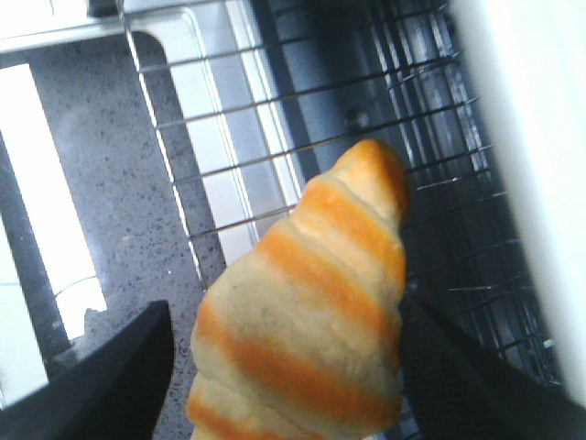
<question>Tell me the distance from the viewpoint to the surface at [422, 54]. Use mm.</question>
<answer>Roughly 261 millimetres from the viewpoint.</answer>
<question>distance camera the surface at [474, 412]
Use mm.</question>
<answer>Close to 73 millimetres.</answer>
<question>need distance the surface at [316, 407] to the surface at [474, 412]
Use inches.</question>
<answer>roughly 2.9 inches</answer>
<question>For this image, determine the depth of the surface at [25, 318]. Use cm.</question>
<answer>About 20.2 centimetres from the camera.</answer>
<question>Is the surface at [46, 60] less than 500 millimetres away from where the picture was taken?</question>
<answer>Yes</answer>
